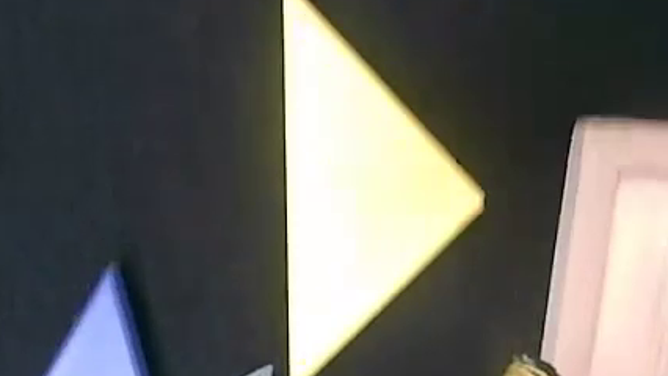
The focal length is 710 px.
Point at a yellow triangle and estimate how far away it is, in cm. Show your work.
Location: (378, 196)
Edges: (287, 187), (475, 183)
Apparent size = sqrt((475 - 287)**2 + (187 - 183)**2) = 188 px
Real size ~ 4.7 cm
Depth = focal length * real size / apparent size = 710 * 4.7 / 188 = 17.8 cm
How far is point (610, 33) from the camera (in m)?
0.173
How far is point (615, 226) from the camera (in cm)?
17.2
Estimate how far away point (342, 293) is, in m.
0.184
